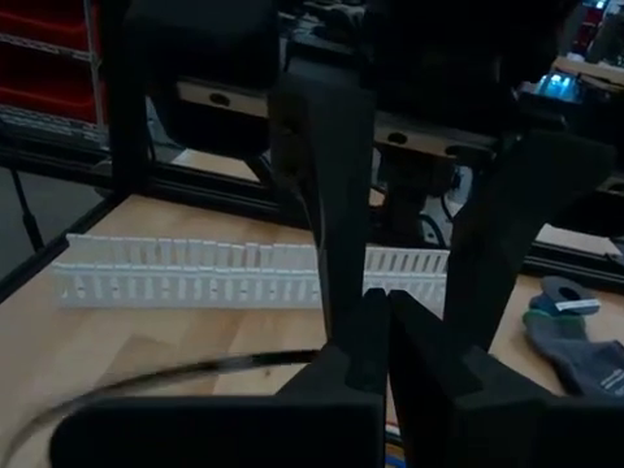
the spot at pixel column 53, row 191 depth estimate: 562mm
larger camera distance the spot at pixel column 425, row 51 or the spot at pixel column 255, row 280: The spot at pixel column 255, row 280
the spot at pixel column 420, row 277 camera depth: 445mm
distance from camera to the spot at pixel column 234, row 325: 405mm
the spot at pixel column 272, row 375 distance from lens: 364mm
